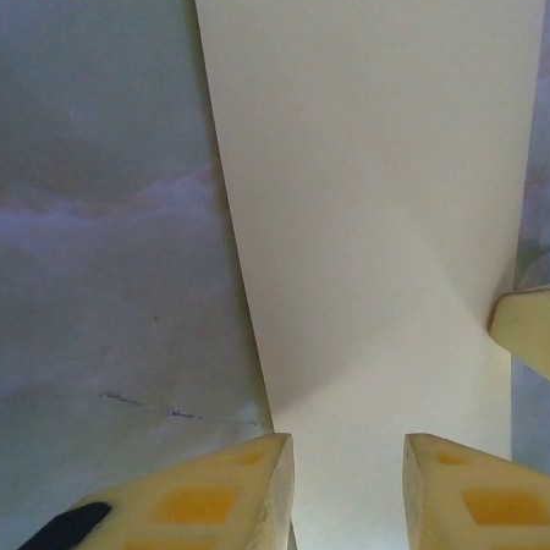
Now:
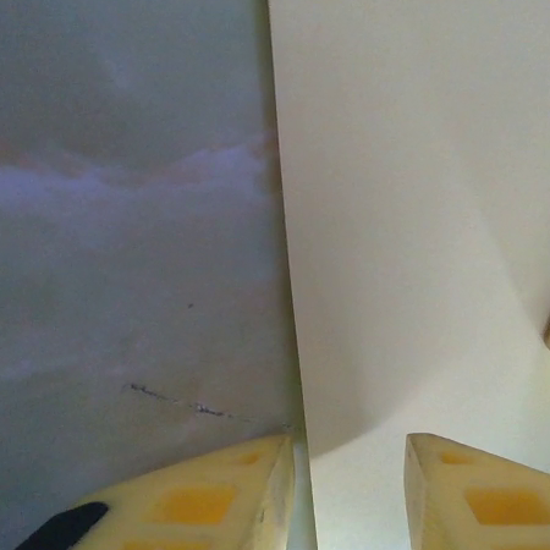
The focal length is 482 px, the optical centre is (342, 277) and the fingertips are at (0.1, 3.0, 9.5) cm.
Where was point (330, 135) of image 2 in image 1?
[269, 159]
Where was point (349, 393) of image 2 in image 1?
[311, 392]
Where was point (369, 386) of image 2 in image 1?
[329, 385]
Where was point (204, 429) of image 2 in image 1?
[178, 431]
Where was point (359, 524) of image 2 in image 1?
[333, 515]
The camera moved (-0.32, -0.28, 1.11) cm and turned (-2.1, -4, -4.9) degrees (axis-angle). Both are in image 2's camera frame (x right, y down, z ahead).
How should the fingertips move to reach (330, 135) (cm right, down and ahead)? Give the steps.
In image 1: (269, 159)
Lens distortion: small
With the camera's turn undone = (269, 159) rotated by (2.1, 4, 4.9) degrees = (314, 137)
Parallax in x = 314 - 330 = -16 px
Pixels from centre = 314 - 342 = -28 px
Depth = (focal length × move right - pixels from centre × move ahead) / parallax = (482 × (-0.32) - (-28) × 1.11) / (-16) = (-154.24 - (-31.08)) / (-16) = -123.16 / (-16) = 7.7 cm
Right of the camera = (x - centre x) × depth / focal length = (330 - 342) × 7.7 / 482 = -0.2 cm
Down from the camera = (y - centre y) × depth / focal length = (135 - 277) × 7.7 / 482 = -2.3 cm
From the fingertips = (right, down, depth) - fingertips = (-0.2, -2.3, 7.7) - (0.1, 3.0, 9.5) = (-0.3, -5.3, -1.8) cm
Between the fingers? no
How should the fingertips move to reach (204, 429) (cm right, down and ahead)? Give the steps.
In image 1: (178, 431)
Lens distortion: small
With the camera's turn undone = (178, 431) rotated by (2.1, 4, 4.9) degrees = (205, 396)
Parallax in y = 396 - 429 = -33 px
Pixels from centre = 396 - 277 = 119 px
Depth = (focal length × move down - pixels from centre × move ahead) / parallax = (482 × (-0.28) - 119 × 1.11) / (-33) = (-134.96 - 132.09) / (-33) = -267.05 / (-33) = 8.1 cm
Right of the camera = (x - centre x) × depth / focal length = (204 - 342) × 8.1 / 482 = -2.3 cm
Down from the camera = (y - centre y) × depth / focal length = (429 - 277) × 8.1 / 482 = 2.6 cm
From the fingertips = (right, down, depth) - fingertips = (-2.3, 2.6, 8.1) - (0.1, 3.0, 9.5) = (-2.4, -0.4, -1.4) cm
Between the fingers? maybe
